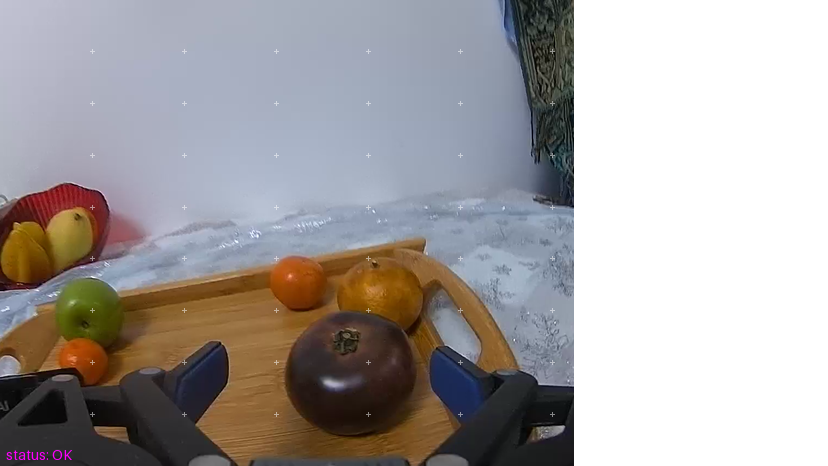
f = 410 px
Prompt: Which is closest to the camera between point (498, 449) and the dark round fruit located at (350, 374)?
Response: point (498, 449)

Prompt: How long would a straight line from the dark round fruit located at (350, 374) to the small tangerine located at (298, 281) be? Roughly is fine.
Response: approx. 12 cm

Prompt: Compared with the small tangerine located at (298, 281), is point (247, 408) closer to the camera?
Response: yes

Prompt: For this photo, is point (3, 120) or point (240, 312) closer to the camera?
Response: point (240, 312)

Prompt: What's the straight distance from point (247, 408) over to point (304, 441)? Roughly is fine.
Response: approx. 4 cm

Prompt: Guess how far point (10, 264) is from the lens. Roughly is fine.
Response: approx. 46 cm

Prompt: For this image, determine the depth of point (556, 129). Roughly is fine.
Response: approx. 47 cm

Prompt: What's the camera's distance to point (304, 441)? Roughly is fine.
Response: approx. 18 cm

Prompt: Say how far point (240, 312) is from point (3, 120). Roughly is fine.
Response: approx. 67 cm

